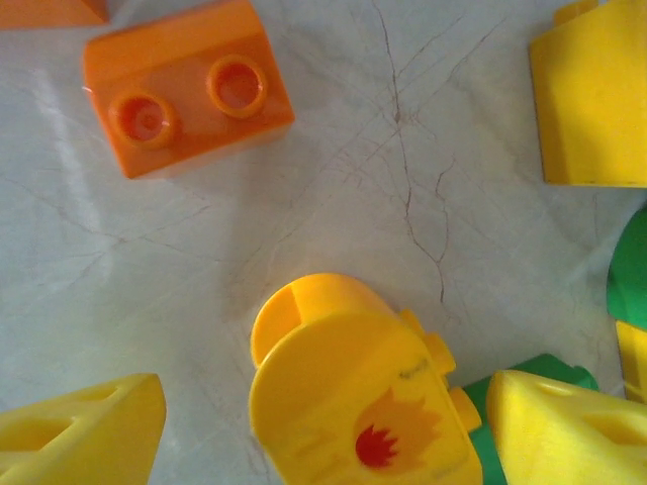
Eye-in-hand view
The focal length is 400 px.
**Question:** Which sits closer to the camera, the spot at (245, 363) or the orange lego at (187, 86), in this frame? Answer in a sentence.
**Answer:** The spot at (245, 363) and the orange lego at (187, 86) differ in depth, and the closer of them is the orange lego at (187, 86).

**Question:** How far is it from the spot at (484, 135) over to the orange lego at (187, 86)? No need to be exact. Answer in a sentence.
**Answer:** A string stretched from the spot at (484, 135) to the orange lego at (187, 86) would measure 8 cm.

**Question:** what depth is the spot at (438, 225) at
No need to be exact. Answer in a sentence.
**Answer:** Measured from the camera, the spot at (438, 225) is 11 cm away.

